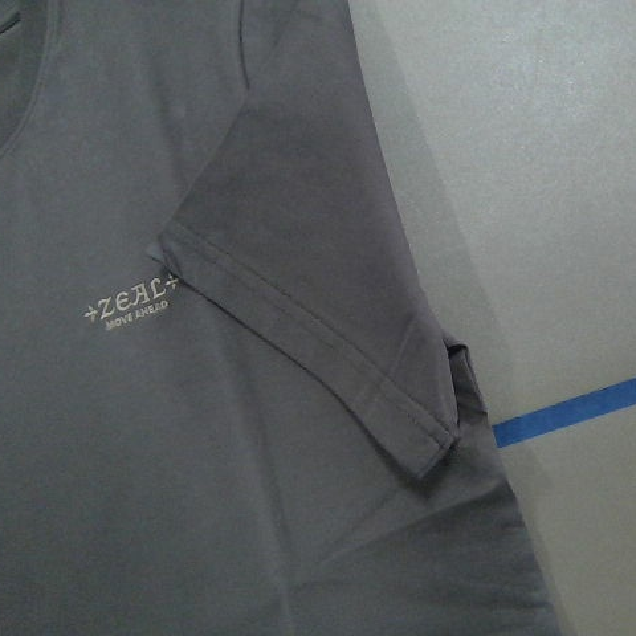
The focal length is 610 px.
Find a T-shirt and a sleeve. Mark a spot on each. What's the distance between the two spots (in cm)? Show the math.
T-shirt: at (240, 437), depth ≈ 27.9 cm
Sleeve: at (284, 232), depth ≈ 28.9 cm
Difference across the image ≈ 9.6 cm
Depth difference = 28.9 − 27.9 = 1.0 cm
Straight-line distance = √(difference across the image² + depth difference²) = √(9.6² + 1.0²) = 9.7 cm
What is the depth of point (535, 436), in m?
0.252
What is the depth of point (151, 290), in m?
0.299
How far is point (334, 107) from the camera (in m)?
0.290
